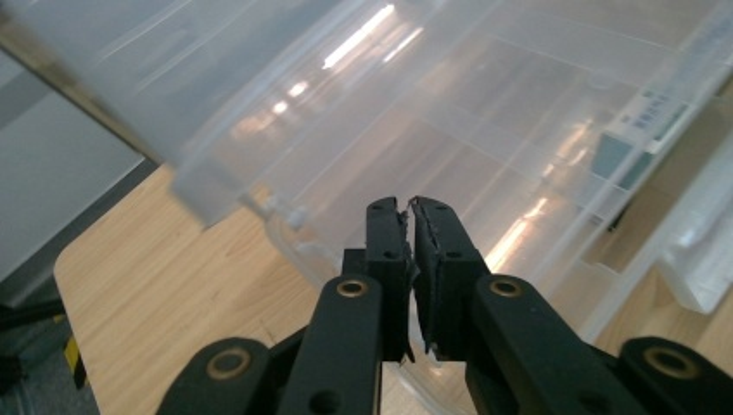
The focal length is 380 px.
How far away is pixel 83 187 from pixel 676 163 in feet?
5.074

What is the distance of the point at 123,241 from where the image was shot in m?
0.411

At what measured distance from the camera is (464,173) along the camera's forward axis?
0.321 m

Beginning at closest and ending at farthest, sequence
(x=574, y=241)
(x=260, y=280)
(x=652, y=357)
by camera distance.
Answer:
1. (x=652, y=357)
2. (x=574, y=241)
3. (x=260, y=280)

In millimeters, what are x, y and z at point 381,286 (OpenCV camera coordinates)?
(3, 16, 74)

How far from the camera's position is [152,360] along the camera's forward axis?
32.9 centimetres

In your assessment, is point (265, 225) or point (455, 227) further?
point (265, 225)

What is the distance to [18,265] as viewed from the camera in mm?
1243

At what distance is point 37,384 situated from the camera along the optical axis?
107.9 centimetres

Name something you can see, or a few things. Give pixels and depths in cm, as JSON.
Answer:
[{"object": "box", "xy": [521, 130], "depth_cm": 32.5}]

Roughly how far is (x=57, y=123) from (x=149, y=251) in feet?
3.478

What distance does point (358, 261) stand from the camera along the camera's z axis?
0.308ft

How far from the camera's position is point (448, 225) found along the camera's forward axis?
9.4cm

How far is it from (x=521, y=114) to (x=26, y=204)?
58.22 inches

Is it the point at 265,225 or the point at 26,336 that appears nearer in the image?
the point at 265,225

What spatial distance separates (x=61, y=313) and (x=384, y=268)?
1.421 meters

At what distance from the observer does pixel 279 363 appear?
6.5 centimetres

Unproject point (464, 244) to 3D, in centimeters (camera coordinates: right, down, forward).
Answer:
(2.2, 0.9, 8.5)
